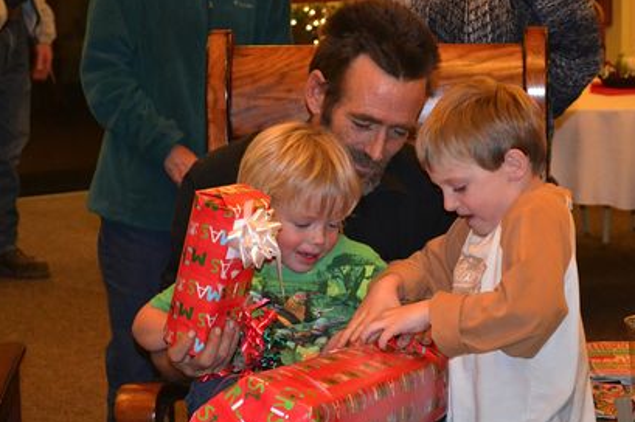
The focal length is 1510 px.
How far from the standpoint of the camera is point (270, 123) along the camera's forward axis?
125 inches

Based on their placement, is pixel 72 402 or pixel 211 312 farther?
pixel 72 402

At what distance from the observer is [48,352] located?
17.1 feet

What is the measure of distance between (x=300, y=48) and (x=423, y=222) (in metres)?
0.51

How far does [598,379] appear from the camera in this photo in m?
2.79

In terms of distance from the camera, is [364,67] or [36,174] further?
[36,174]

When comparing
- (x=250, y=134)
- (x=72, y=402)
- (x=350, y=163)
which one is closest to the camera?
(x=350, y=163)

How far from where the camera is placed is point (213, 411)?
2099 millimetres

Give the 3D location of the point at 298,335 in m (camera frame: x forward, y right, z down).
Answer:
(2.56, -0.03, 0.21)

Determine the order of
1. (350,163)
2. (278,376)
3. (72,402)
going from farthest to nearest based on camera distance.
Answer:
(72,402), (350,163), (278,376)

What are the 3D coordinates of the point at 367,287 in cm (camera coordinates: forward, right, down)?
(263, 9, 13)

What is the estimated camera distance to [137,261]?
3477 mm

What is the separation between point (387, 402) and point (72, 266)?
4423 mm

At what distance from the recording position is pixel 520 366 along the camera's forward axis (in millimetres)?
2428

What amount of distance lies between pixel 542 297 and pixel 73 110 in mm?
6371

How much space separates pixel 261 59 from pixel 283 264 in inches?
29.3

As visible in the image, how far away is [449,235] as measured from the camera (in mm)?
2673

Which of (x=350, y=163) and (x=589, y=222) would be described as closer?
(x=350, y=163)

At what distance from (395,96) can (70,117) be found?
5.93 metres

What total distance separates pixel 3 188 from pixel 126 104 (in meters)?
2.98

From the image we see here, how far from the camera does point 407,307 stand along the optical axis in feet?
7.81

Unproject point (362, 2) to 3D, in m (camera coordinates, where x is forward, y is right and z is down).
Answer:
(2.75, 0.08, -0.38)

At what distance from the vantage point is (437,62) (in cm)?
273
